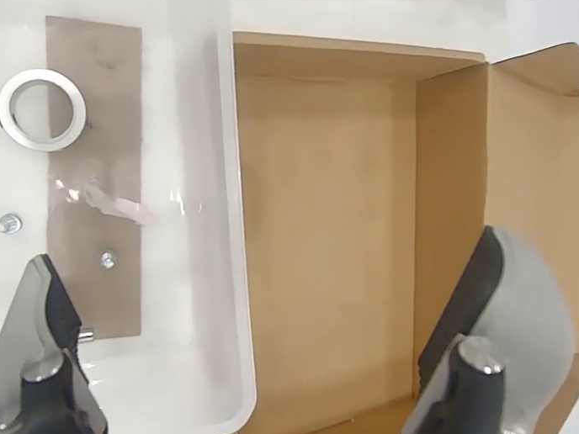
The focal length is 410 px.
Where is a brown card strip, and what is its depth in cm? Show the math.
Location: (97, 57)
Opposite edges: (93, 23), (93, 330)
Apparent size = 330 - 23 = 307 px
Real size ≈ 21.1 cm
Depth = focal length * real size / apparent size = 410 * 21.1 / 307 = 28.2 cm
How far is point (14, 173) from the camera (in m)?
0.256
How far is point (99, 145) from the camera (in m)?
0.273
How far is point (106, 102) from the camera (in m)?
0.271
